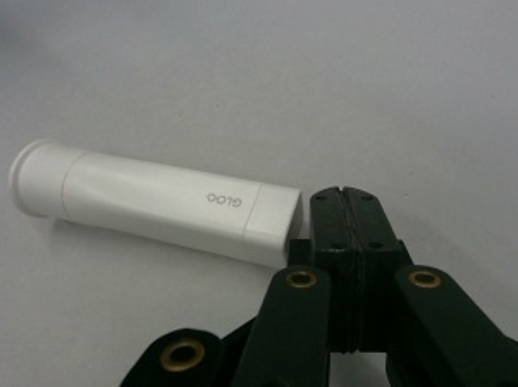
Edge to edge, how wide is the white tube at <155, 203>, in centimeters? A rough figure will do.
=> 2
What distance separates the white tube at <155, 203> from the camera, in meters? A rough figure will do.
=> 0.11
